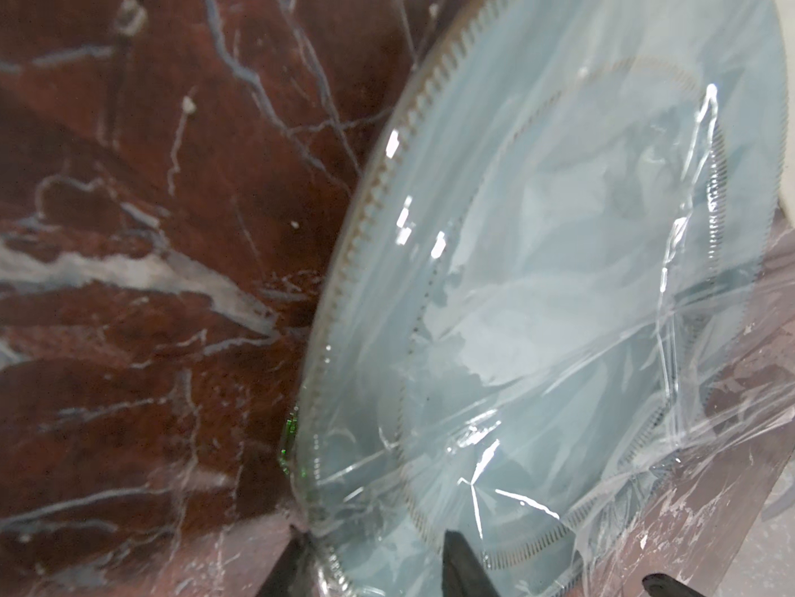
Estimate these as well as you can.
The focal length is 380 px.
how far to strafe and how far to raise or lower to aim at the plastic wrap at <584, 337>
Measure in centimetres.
Depth aside, aligning with the plastic wrap at <584, 337> needs a move of 7.0 centimetres right and 3.0 centimetres up.
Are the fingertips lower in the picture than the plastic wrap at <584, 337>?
Yes.
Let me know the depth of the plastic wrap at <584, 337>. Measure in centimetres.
From the viewpoint of this photo, the plastic wrap at <584, 337> is 12.8 centimetres away.
